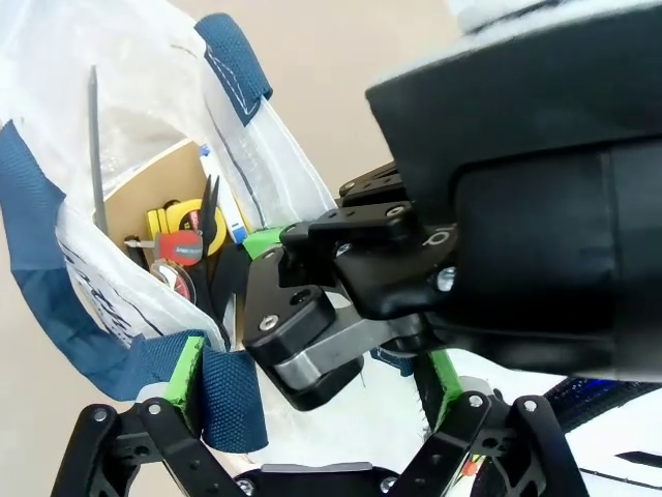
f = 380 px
[INFO] camera-to-yellow tape measure at x=187, y=231 distance: 36 cm
[INFO] camera-to-surface at x=448, y=162 distance: 6 cm
[INFO] camera-to-surface at x=452, y=146 distance: 6 cm
[INFO] camera-to-surface at x=510, y=69 distance: 5 cm
[INFO] camera-to-brown card at x=156, y=198 distance: 36 cm
[INFO] camera-to-navy strap at x=230, y=398 distance: 12 cm
